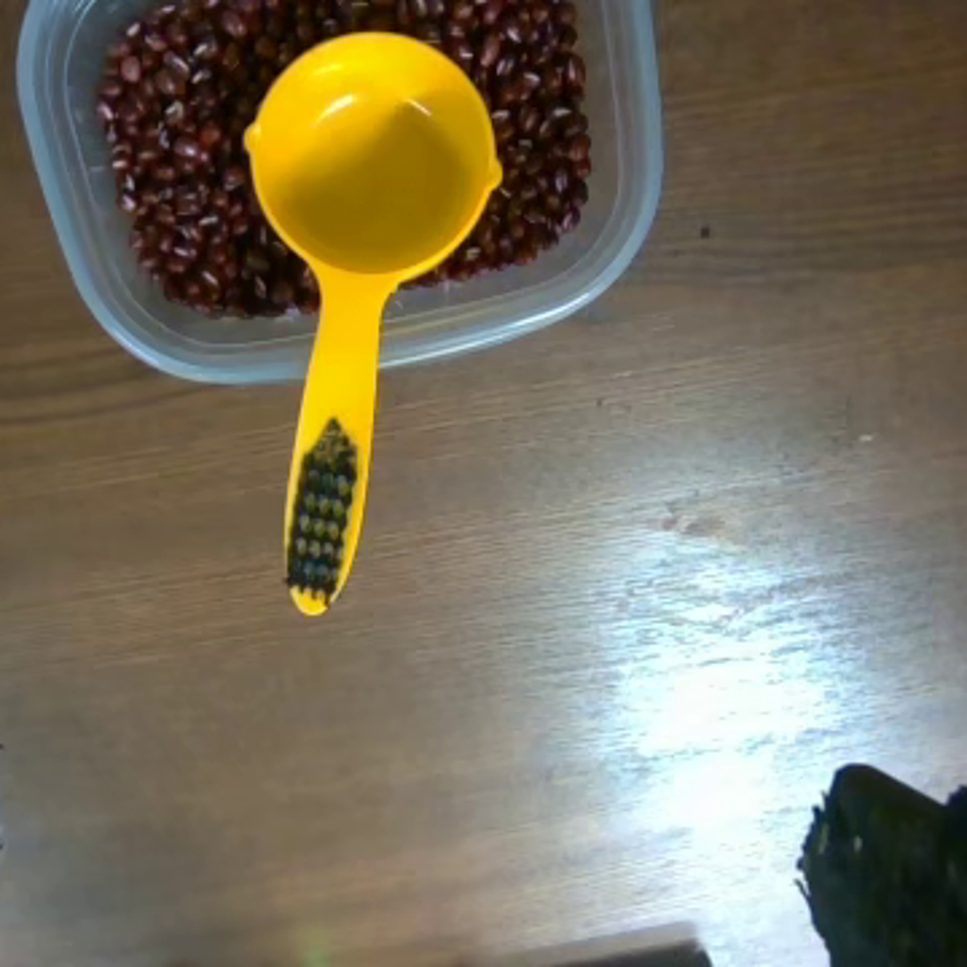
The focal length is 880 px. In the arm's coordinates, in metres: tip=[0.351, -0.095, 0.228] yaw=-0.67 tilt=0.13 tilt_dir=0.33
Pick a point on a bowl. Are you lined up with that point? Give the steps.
Bowl: pixel (455, 318)
Where the gripper would land: (372, 436)
Error right in the picture ≈ 0.023 m
Error up in the picture ≈ 0.030 m
Picture right, in the arm's axes = (cos(yaw), sin(yaw)) = (cos(-0.67), sin(-0.67)) = (0.784, -0.621)
Picture up, in the arm's axes = (-sin(yaw), cos(yaw)) = (0.621, 0.784)
Move = error right × picture right + error up × picture up = 0.023 × (0.784, -0.621) + 0.030 × (0.621, 0.784) = (0.037, 0.009) m
Goal = tip + move = (0.351, -0.095) + (0.037, 0.009) = (0.388, -0.086) m
Length of the move = √(0.037² + 0.009²) = 0.038 m
Lined up (within 0.02 m)? 0.038 ≥ 0.02, so no
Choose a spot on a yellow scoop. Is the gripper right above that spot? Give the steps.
Yellow scoop: pixel (372, 132)
Where the gripper would land: (372, 436)
Error right in the picture ≈ 0.001 m
Error up in the picture ≈ 0.080 m
Picture right, in the arm's axes = (cos(yaw), sin(yaw)) = (cos(-0.67), sin(-0.67)) = (0.784, -0.621)
Picture up, in the arm's axes = (-sin(yaw), cos(yaw)) = (0.621, 0.784)
Move = error right × picture right + error up × picture up = 0.001 × (0.784, -0.621) + 0.080 × (0.621, 0.784) = (0.050, 0.062) m
Goal = tip + move = (0.351, -0.095) + (0.050, 0.062) = (0.401, -0.033) m
Length of the move = √(0.050² + 0.062²) = 0.080 m
Lined up (within 0.02 m)? 0.080 ≥ 0.02, so no
